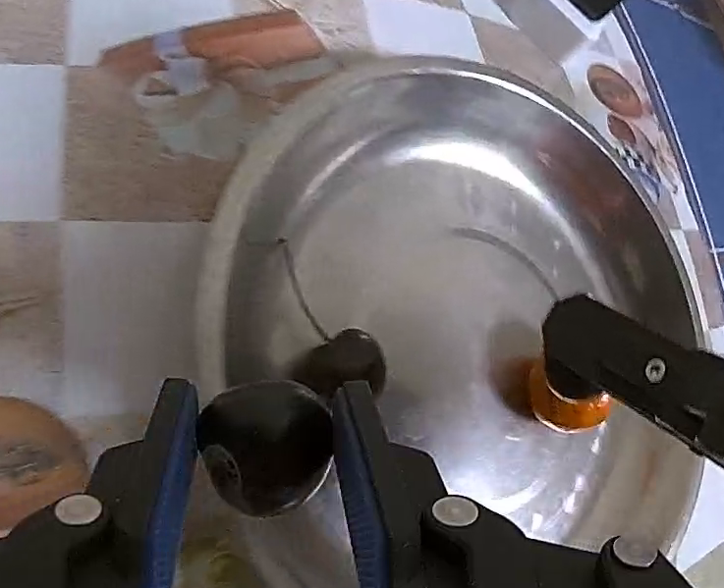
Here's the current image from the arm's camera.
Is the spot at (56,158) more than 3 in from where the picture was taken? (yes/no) yes
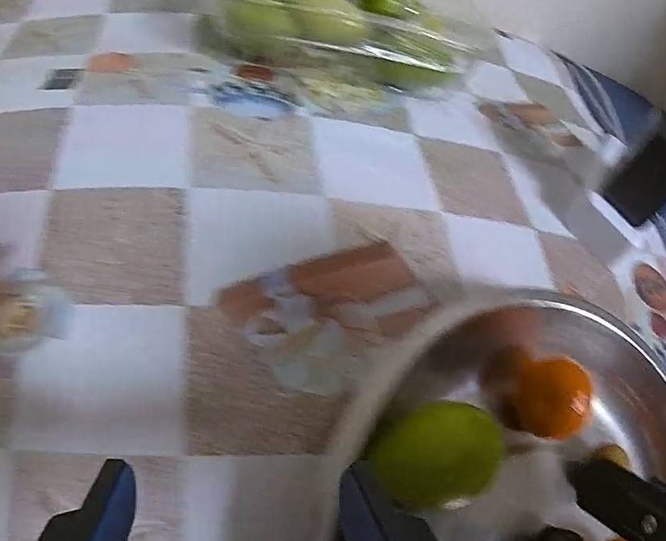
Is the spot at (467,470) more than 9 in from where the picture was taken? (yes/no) no
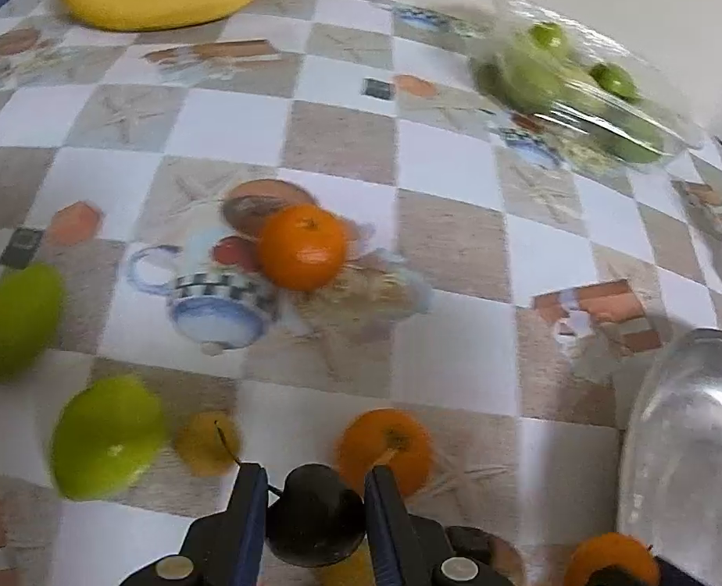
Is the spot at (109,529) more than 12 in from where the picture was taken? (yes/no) no
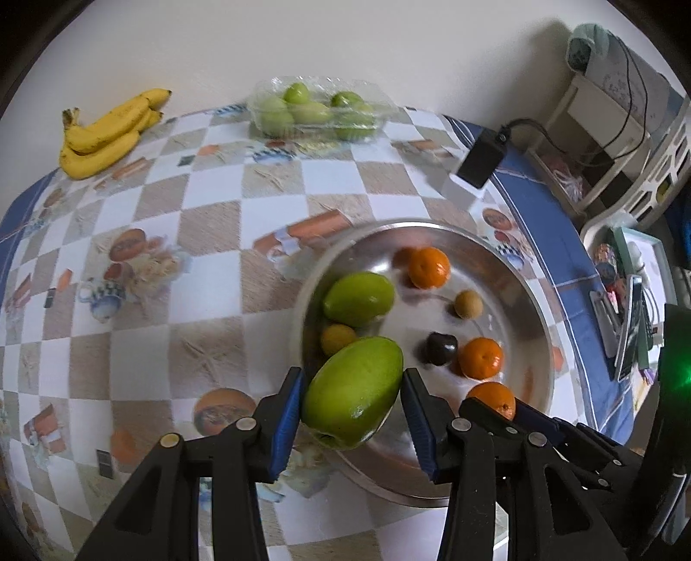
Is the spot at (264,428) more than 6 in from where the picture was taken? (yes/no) no
